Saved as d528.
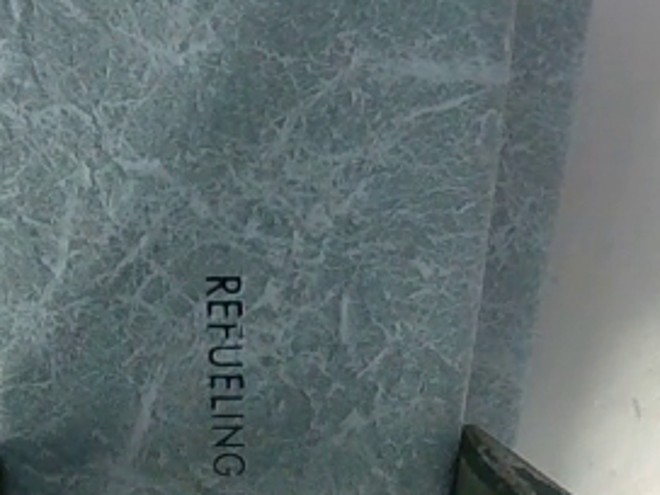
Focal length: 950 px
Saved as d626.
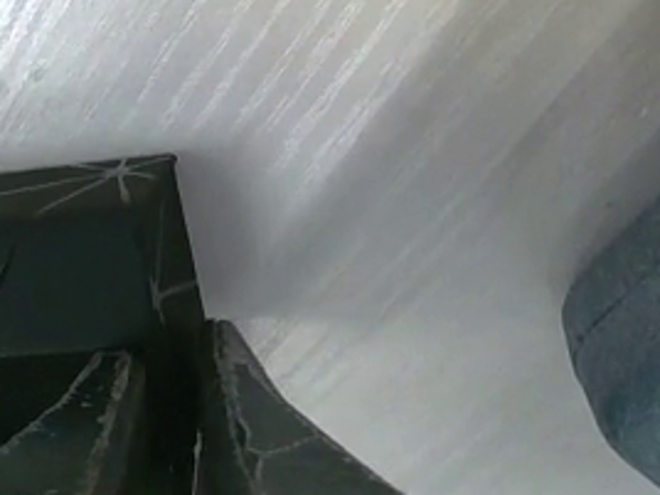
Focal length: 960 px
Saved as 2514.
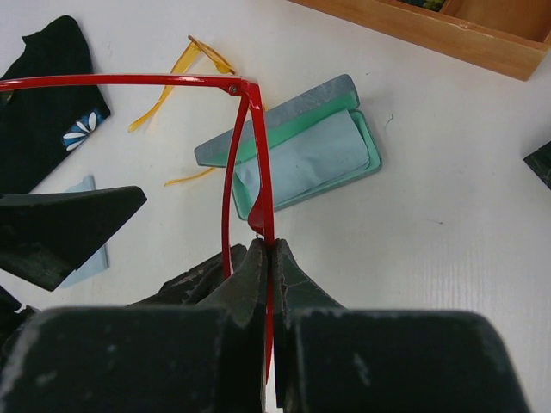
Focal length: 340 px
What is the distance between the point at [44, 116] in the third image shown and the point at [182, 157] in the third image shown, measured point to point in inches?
~10.2 inches.
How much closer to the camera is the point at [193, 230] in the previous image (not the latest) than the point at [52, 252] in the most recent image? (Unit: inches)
1.0 inches.
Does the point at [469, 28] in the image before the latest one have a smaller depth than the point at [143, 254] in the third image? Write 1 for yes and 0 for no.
1
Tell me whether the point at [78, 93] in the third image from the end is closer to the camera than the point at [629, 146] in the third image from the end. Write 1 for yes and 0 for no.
1
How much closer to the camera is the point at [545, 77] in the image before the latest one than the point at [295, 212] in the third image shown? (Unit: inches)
8.8 inches.
